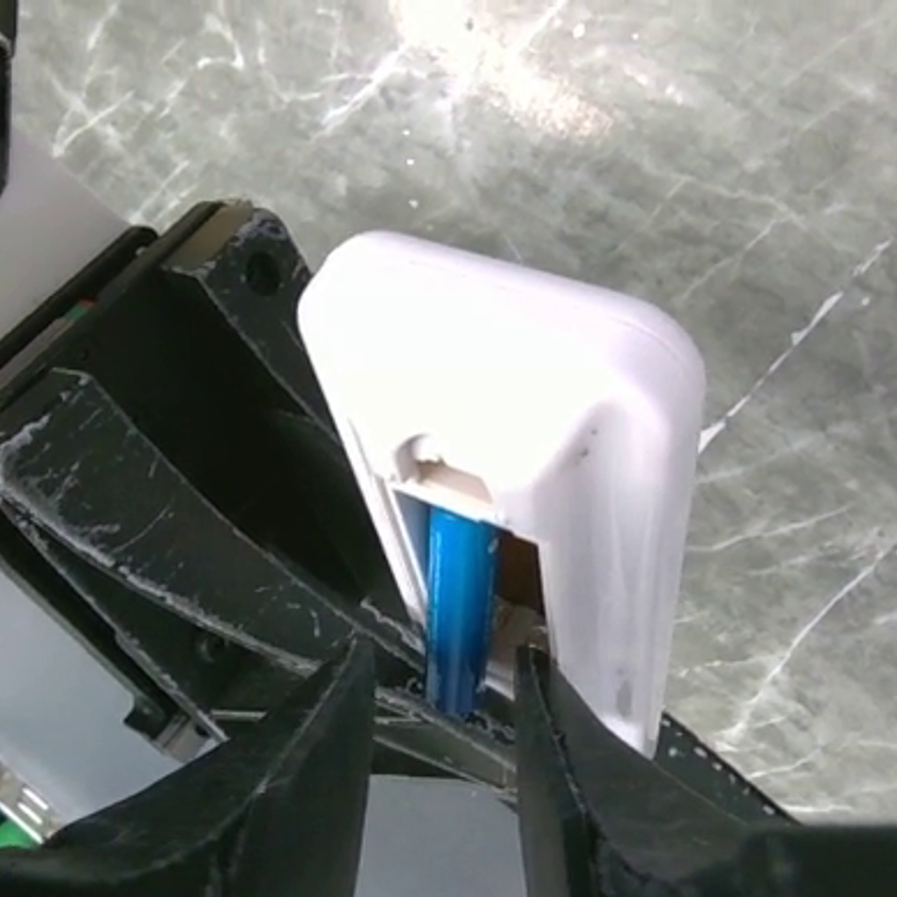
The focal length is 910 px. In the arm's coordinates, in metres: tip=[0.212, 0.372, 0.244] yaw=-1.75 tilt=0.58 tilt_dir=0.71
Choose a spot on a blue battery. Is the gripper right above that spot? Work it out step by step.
Blue battery: pixel (463, 544)
Where the gripper would land: (751, 320)
Error right in the image ≈ 0.008 m, after correcting for the viewing angle (in raw pixels, the point is left of the landing spot)
Error up in the image ≈ 0.028 m, after correcting for the viewing angle (in raw pixels, the point is below the landing spot)
Image right, in the arm's axes = (cos(yaw), sin(yaw)) = (cos(-1.75), sin(-1.75)) = (-0.178, -0.984)
Image up, in the arm's axes = (-sin(yaw), cos(yaw)) = (0.984, -0.178)
Move = error right · image right + error up · image up = 0.008 · (-0.178, -0.984) + 0.028 · (0.984, -0.178) = (0.026, -0.013) m
Goal = tip + move = (0.212, 0.372) + (0.026, -0.013) = (0.238, 0.359) m
Distance to move = √(0.026² + (-0.013)²) = 0.029 m
Lined up (within 0.02 m)? 0.029 ≥ 0.02, so no
